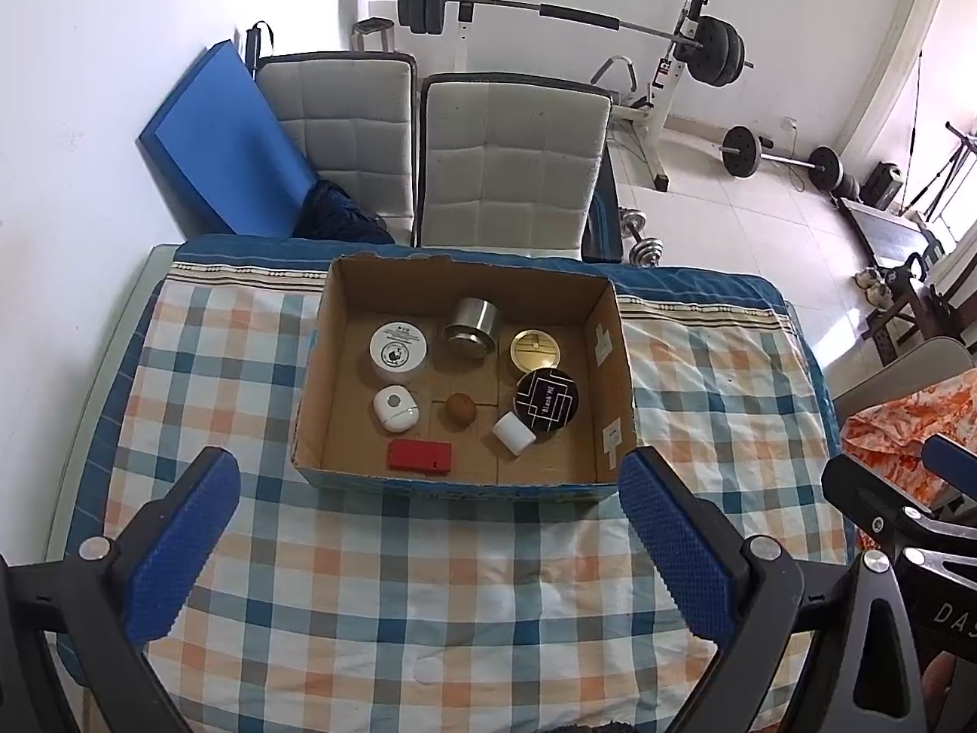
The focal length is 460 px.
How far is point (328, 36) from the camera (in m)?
1.468
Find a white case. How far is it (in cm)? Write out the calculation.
Location: (396, 407)
Edges: (384, 388), (407, 430)
Size in pixels = √((407 − 384)² + (430 − 388)²) = 48 px
Actual size ≈ 5.6 cm
Distance from the camera = focal length × actual size ÷ size in pixels = 460 × 5.6 ÷ 48 = 53.7 cm
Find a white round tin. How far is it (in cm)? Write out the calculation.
Location: (398, 351)
Edges: (398, 322), (398, 383)
Size in pixels = 383 − 322 = 61 px
Actual size ≈ 7.5 cm
Distance from the camera = focal length × actual size ÷ size in pixels = 460 × 7.5 ÷ 61 = 56.6 cm
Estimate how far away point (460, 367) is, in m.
0.578
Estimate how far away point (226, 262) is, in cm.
65.8
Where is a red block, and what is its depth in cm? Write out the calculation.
Location: (419, 455)
Edges: (387, 453), (452, 460)
Size in pixels = √((452 − 387)² + (460 − 453)²) = 65 px
Actual size ≈ 7.2 cm
Distance from the camera = focal length × actual size ÷ size in pixels = 460 × 7.2 ÷ 65 = 51.0 cm
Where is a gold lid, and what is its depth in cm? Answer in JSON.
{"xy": [535, 347], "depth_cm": 56.1}
